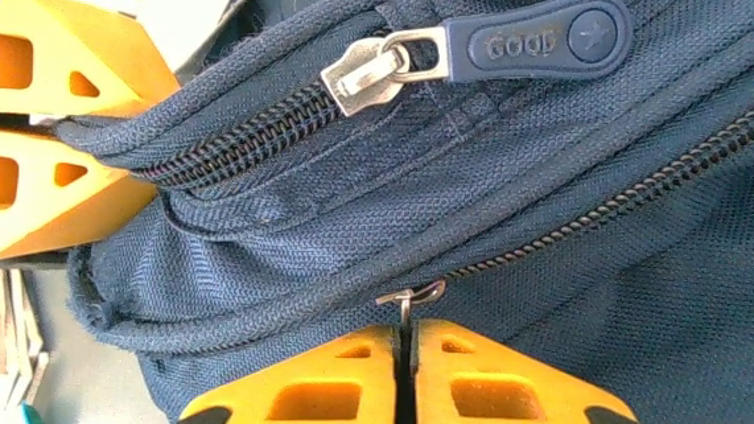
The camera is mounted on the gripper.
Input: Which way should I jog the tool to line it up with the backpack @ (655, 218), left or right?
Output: From what I can see, right.
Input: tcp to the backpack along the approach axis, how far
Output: The backpack: 0.024 meters.
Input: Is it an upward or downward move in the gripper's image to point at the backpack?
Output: Direction: up.
